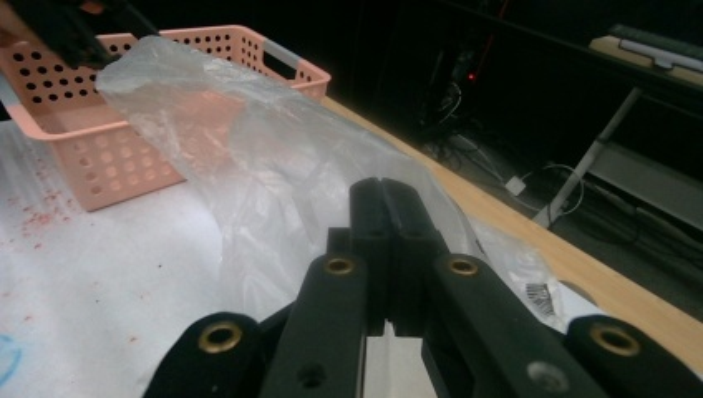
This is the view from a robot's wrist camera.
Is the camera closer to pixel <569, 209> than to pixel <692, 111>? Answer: No.
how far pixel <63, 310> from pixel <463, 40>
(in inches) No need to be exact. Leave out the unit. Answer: 73
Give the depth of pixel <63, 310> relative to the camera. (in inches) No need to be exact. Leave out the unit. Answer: 10
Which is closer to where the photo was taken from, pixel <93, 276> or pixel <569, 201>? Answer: pixel <93, 276>
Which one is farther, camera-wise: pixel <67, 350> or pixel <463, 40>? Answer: pixel <463, 40>
